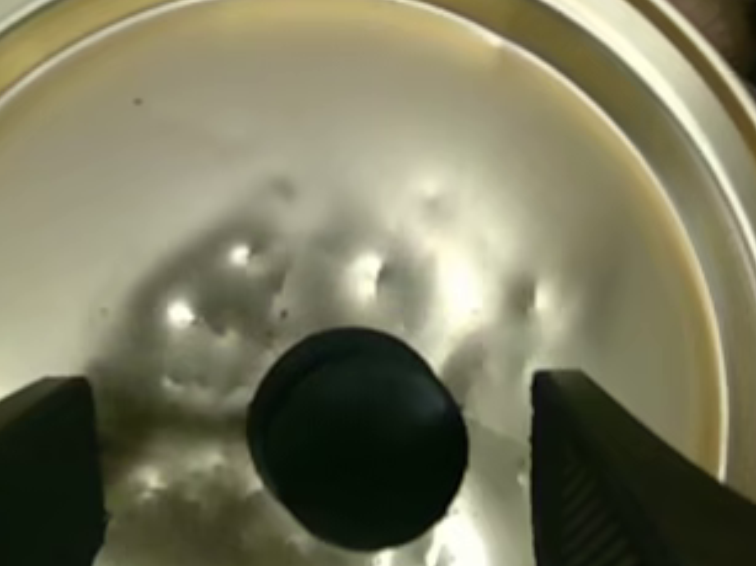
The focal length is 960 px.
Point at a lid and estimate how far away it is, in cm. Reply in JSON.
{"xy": [210, 114], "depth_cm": 14.2}
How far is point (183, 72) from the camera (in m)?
0.142
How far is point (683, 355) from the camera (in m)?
0.158
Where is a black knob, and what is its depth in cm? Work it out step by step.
Location: (358, 436)
Edge pixels: (280, 359), (438, 518)
Size in pixels = sqrt((438 - 280)**2 + (518 - 359)**2) = 224 px
Actual size ~ 2.8 cm
Distance from the camera = focal length * actual size / size in pixels = 960 * 2.8 / 224 = 12.0 cm
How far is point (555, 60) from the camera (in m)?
0.159
